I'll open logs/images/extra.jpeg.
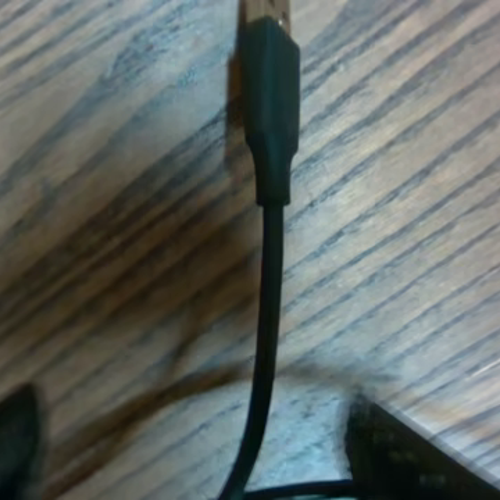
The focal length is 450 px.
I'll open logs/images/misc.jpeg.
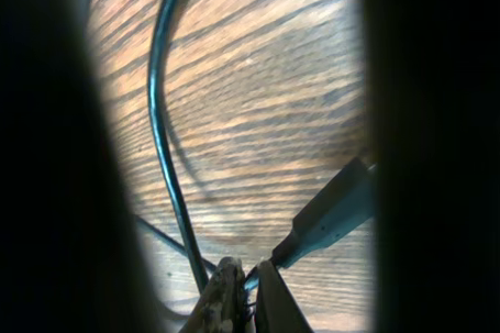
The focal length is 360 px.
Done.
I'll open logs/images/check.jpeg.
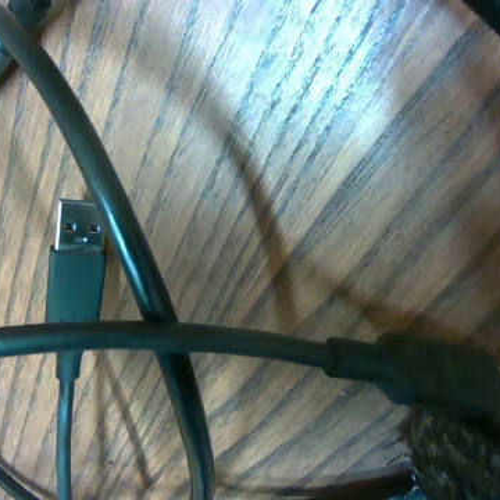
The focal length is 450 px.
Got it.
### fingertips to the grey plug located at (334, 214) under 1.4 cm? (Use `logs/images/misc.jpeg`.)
No.

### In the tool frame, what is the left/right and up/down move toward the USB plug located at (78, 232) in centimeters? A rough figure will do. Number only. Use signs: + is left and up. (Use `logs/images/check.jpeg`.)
(3, 3)

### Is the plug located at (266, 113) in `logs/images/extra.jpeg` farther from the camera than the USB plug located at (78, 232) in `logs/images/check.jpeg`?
No.

